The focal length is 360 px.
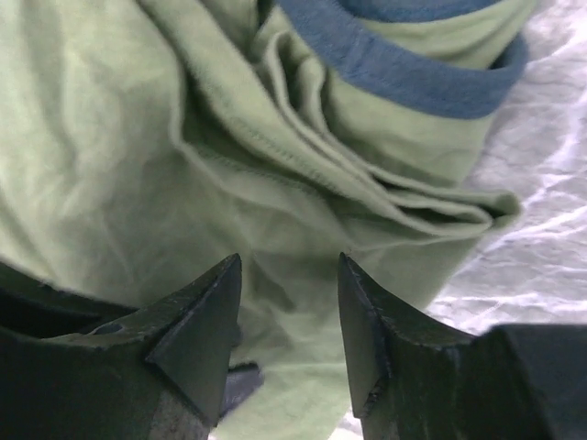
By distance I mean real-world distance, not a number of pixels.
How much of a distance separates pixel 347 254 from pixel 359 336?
0.062 meters

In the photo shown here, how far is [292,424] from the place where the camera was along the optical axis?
0.187 m

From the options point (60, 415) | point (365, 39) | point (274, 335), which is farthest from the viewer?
point (274, 335)

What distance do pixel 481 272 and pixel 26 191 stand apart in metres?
0.218

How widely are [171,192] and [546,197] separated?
16.2 cm

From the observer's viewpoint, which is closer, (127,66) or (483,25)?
(483,25)

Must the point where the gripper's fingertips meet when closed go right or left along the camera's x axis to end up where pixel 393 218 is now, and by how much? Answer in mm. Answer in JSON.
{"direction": "right", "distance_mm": 40}

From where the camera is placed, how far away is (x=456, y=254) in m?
0.156

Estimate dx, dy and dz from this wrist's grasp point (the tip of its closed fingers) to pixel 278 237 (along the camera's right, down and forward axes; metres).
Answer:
(-0.004, -0.010, 0.001)

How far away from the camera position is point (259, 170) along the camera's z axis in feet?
0.455

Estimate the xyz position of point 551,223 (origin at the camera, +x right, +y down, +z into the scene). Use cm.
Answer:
(10.7, 0.2, 15.2)

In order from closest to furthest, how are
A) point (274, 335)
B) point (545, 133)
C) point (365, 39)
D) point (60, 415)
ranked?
point (60, 415)
point (365, 39)
point (545, 133)
point (274, 335)

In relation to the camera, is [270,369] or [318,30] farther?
[270,369]

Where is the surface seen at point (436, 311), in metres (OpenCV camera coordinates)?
(0.069, 0.047, 0.182)

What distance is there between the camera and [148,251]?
172mm

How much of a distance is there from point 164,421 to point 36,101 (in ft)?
0.499

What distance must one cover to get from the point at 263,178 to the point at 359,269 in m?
0.049

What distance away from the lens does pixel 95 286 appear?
0.177 m

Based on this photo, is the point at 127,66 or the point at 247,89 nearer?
the point at 247,89

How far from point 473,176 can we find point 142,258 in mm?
156

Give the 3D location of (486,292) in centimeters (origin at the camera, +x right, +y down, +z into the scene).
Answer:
(8.9, 3.6, 17.2)

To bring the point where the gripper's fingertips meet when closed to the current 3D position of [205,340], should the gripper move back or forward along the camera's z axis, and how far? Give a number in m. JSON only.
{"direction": "back", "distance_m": 0.054}

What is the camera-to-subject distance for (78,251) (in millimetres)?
173

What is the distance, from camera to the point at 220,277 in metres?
0.115

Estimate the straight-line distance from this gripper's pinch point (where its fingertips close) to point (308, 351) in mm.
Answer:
53

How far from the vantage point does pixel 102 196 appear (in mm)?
163

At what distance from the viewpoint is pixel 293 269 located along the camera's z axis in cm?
15.6
